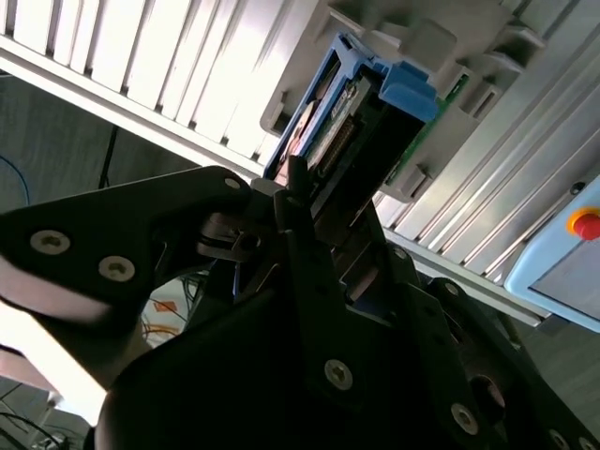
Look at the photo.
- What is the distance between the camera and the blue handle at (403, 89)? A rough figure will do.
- approx. 4 inches
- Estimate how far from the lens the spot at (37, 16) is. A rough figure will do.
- approx. 14 inches
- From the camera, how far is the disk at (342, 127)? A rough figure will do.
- approx. 5 inches
